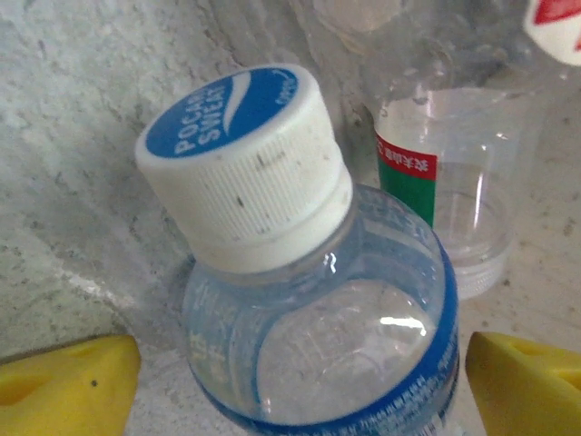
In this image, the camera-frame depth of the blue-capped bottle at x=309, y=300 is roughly 6.6 cm.
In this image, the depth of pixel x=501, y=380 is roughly 7.8 cm.
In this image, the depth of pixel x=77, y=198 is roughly 7.5 cm.
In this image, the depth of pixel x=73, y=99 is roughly 6.8 cm.
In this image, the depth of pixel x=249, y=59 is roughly 8.7 cm.
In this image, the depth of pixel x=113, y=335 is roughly 9.3 cm.
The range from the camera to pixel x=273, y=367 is 6.6 cm.
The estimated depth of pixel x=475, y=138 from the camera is 8.5 cm.
